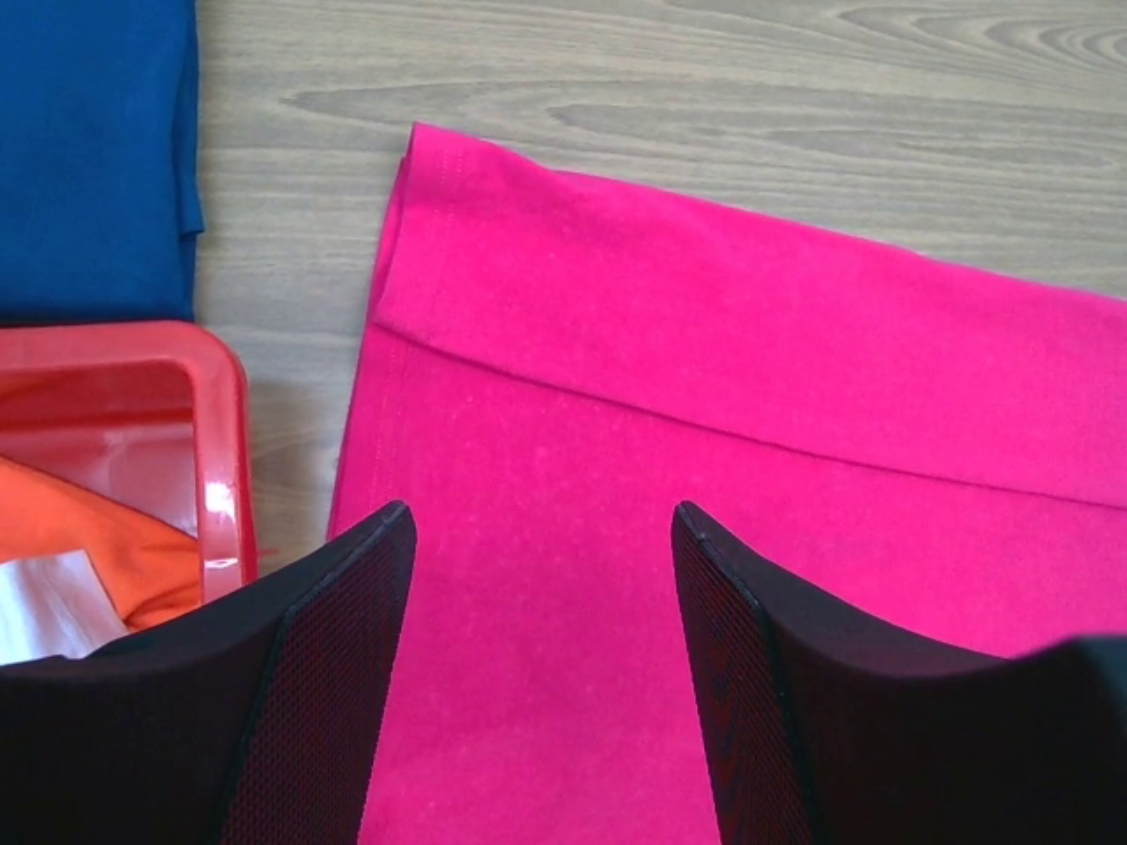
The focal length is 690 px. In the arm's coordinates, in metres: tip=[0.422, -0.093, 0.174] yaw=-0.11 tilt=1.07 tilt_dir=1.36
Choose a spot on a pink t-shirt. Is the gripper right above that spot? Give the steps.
Pink t-shirt: pixel (592, 352)
Where the gripper would land: (488, 540)
Error right in the picture ≈ 0.045 m
Error up in the picture ≈ 0.084 m
Picture right, in the arm's axes = (cos(yaw), sin(yaw)) = (cos(-0.11), sin(-0.11)) = (0.994, -0.110)
Picture up, in the arm's axes = (-sin(yaw), cos(yaw)) = (0.110, 0.994)
Move = error right × picture right + error up × picture up = 0.045 × (0.994, -0.110) + 0.084 × (0.110, 0.994) = (0.054, 0.079) m
Goal = tip + move = (0.422, -0.093) + (0.054, 0.079) = (0.476, -0.014) m
Distance to move = √(0.054² + 0.079²) = 0.096 m
Lined up (within 0.02 m)? 0.096 ≥ 0.02, so no
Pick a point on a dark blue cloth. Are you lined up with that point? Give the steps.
Dark blue cloth: pixel (99, 74)
Where the gripper would land: (488, 540)
Error right in the picture ≈ -0.159 m
Error up in the picture ≈ 0.179 m
Picture right, in the arm's axes = (cos(yaw), sin(yaw)) = (cos(-0.11), sin(-0.11)) = (0.994, -0.110)
Picture up, in the arm's axes = (-sin(yaw), cos(yaw)) = (0.110, 0.994)
Move = error right × picture right + error up × picture up = -0.159 × (0.994, -0.110) + 0.179 × (0.110, 0.994) = (-0.138, 0.195) m
Goal = tip + move = (0.422, -0.093) + (-0.138, 0.195) = (0.284, 0.102) m
Distance to move = √((-0.138)² + 0.195²) = 0.239 m
Lined up (within 0.02 m)? 0.239 ≥ 0.02, so no
